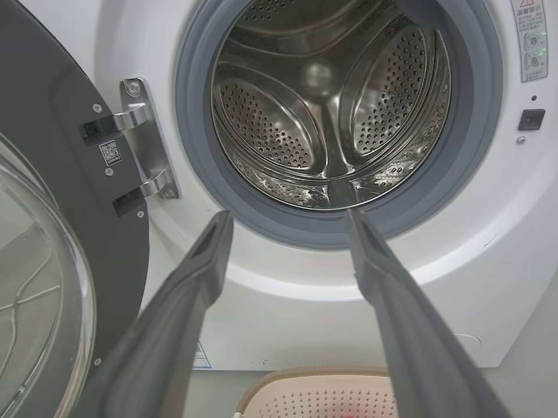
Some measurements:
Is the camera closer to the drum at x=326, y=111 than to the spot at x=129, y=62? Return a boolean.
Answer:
False
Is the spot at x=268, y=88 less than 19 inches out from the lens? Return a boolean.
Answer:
False
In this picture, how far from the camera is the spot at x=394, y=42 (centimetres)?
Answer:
58.5
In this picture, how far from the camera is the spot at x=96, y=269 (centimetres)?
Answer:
28.1
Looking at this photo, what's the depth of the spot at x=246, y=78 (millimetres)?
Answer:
651
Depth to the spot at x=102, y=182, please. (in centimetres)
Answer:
27.4
